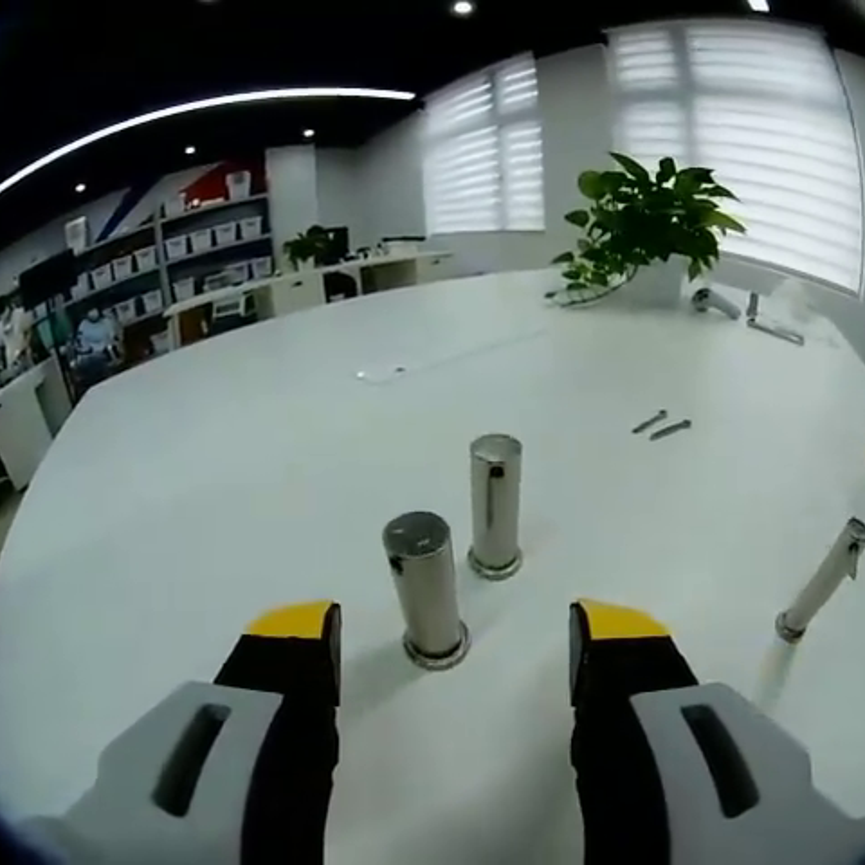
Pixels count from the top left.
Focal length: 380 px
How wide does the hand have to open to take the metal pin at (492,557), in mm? 18 mm.
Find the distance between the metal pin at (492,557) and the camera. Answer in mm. 163 mm.
